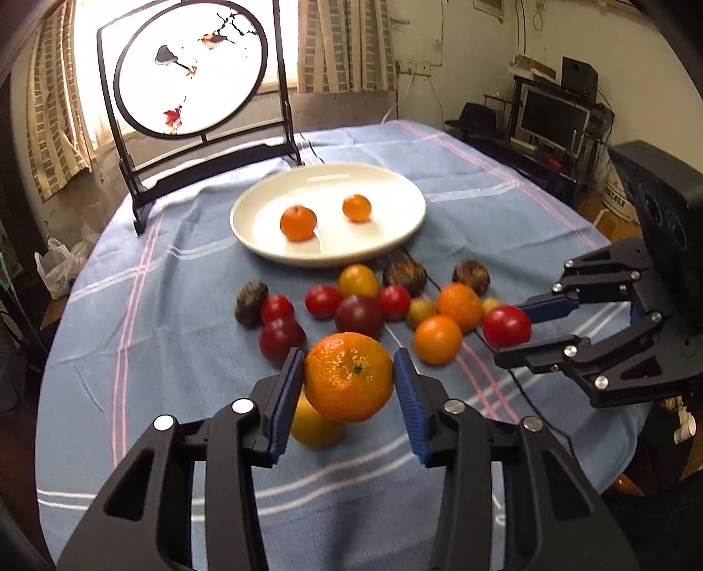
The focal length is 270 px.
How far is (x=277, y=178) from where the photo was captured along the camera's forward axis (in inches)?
15.72

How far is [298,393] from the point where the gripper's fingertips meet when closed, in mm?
36

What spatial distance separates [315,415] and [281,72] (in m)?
0.545

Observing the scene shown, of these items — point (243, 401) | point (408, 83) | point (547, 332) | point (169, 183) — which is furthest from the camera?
point (408, 83)

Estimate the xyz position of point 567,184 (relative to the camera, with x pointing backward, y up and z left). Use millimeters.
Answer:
(-778, 433, -907)

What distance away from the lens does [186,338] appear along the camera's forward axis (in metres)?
0.226

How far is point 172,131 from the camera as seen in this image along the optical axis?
359 mm

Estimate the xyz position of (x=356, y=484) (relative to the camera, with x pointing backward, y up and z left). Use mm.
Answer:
(-141, -126, -5)

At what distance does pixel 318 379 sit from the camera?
0.109 metres

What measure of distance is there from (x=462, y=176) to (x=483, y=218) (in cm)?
15.4

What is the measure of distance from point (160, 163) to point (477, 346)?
0.584m

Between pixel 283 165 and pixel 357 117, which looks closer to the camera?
pixel 283 165

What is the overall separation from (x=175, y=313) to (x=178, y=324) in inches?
0.69

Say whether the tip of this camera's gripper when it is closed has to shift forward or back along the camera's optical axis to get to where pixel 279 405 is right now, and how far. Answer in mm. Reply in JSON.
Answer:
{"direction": "back", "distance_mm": 48}

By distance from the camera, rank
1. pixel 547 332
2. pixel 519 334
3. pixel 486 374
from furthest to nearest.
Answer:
pixel 547 332 > pixel 486 374 > pixel 519 334

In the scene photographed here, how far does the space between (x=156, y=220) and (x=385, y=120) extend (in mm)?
1117

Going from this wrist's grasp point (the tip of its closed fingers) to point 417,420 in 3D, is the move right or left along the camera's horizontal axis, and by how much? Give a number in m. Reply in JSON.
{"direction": "right", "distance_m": 0.023}

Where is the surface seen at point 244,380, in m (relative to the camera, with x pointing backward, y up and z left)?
(-0.200, -0.074, 0.084)

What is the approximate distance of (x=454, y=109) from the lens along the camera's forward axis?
1174 millimetres

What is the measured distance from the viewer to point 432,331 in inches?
7.58

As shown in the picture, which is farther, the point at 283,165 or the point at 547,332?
the point at 283,165

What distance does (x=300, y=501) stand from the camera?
0.436 feet

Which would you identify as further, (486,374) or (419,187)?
(419,187)

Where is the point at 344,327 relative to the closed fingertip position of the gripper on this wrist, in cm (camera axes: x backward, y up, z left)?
(-7.6, 0.5, 0.2)

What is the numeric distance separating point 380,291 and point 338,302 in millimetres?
39

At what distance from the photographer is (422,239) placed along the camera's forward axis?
30.6cm

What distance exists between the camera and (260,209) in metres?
0.364
